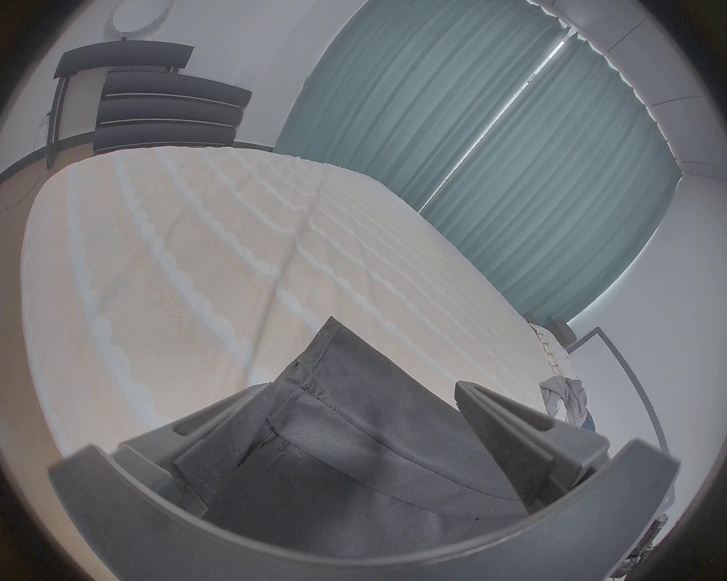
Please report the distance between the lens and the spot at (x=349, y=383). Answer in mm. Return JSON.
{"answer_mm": 147}
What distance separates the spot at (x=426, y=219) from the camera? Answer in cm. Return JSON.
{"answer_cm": 149.9}
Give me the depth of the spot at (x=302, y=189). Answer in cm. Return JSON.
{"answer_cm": 38.1}
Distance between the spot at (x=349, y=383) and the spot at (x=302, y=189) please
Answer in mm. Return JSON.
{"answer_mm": 390}
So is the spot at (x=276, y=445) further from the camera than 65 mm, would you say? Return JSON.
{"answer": true}
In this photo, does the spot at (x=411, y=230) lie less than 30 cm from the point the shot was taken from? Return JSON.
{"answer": false}
